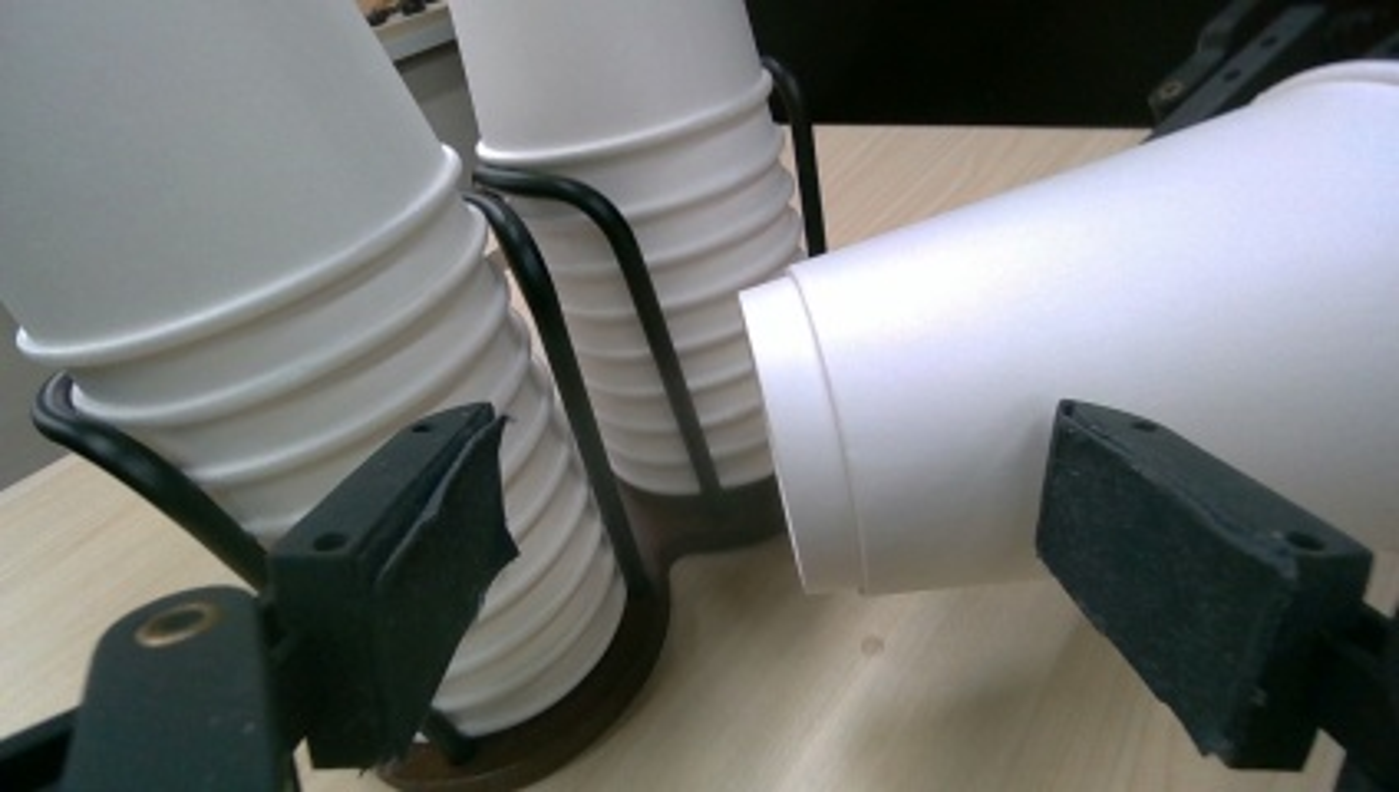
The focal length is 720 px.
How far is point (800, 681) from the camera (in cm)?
19.7
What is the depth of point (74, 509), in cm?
36.0
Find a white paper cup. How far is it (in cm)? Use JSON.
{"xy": [1169, 288], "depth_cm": 10.5}
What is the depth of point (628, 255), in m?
0.179
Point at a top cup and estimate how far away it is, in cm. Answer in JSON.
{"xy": [598, 74], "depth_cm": 17.2}
